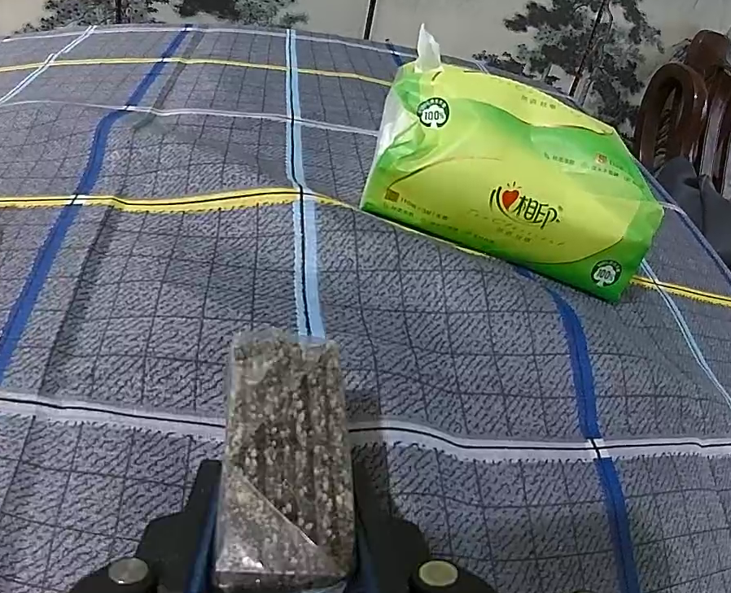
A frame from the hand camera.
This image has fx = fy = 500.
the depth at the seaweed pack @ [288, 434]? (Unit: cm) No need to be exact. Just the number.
10
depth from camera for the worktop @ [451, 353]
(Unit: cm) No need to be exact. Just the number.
18
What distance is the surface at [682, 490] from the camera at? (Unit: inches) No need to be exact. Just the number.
6
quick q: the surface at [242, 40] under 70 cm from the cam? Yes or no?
Yes
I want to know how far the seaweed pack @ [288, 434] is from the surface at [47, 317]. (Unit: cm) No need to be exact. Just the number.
10
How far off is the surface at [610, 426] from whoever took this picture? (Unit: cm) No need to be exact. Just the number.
17
